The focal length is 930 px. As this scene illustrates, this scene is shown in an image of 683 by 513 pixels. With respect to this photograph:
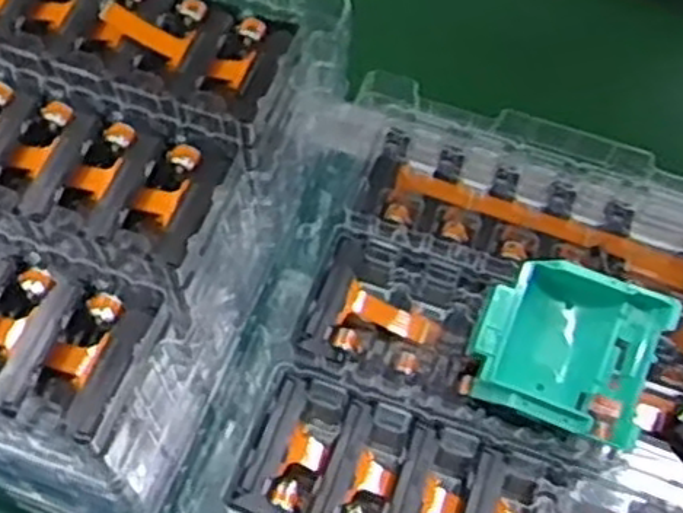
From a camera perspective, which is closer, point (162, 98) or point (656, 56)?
point (162, 98)

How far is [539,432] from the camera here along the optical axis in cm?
44.9

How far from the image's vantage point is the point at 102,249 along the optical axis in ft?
1.344

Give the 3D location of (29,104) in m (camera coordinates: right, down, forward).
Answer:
(-0.151, -0.074, 0.445)

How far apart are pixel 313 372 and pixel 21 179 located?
6.60 inches

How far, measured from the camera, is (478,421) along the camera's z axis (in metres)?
0.455

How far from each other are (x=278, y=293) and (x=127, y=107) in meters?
0.121

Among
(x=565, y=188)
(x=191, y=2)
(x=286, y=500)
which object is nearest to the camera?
(x=286, y=500)

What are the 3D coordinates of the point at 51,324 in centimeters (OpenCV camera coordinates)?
(-12.3, 2.9, 38.9)

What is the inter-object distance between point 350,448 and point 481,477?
62 mm

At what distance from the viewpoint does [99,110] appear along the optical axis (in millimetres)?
444

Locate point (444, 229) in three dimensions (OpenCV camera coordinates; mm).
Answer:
(57, -15, 520)

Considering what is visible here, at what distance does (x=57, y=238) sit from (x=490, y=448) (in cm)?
22.3

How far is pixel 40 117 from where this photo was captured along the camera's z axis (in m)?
0.442

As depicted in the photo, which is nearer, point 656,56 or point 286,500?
point 286,500

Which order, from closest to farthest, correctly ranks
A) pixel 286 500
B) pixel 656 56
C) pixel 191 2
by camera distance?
pixel 286 500
pixel 191 2
pixel 656 56

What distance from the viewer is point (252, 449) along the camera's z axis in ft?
1.425

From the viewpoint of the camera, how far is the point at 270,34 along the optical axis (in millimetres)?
472

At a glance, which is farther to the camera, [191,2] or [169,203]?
[191,2]

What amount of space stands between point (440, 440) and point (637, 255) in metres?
0.166

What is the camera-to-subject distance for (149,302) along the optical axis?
0.395 metres

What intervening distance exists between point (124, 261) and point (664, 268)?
29.5 centimetres

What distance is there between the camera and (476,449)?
44.1 cm
